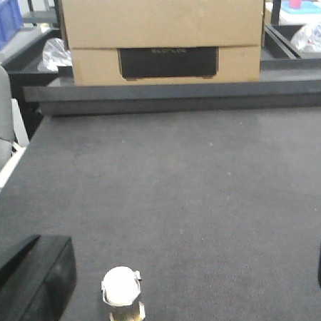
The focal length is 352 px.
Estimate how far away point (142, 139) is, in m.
0.787
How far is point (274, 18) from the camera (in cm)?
182.0
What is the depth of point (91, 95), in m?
0.841
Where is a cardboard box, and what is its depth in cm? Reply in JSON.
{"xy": [162, 36], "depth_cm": 81.7}
